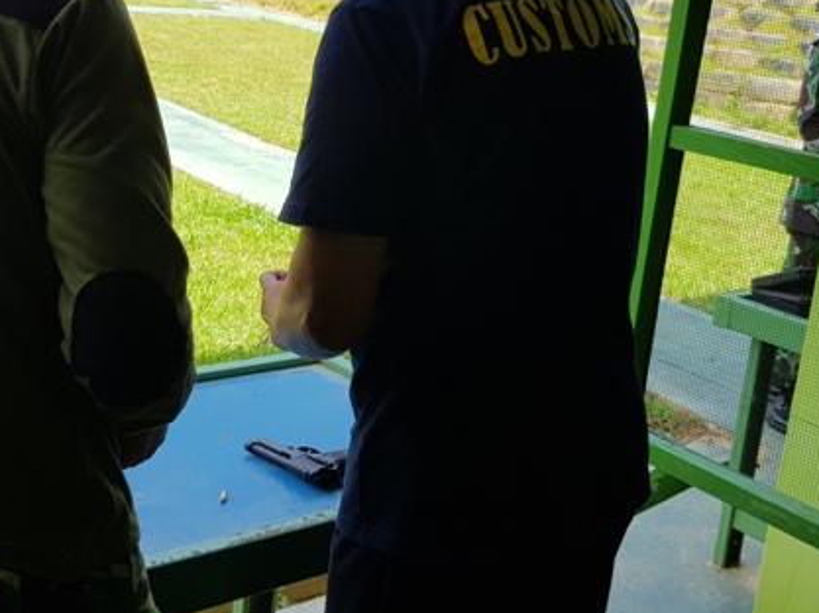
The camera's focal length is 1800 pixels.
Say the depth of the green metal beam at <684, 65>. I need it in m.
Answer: 2.95
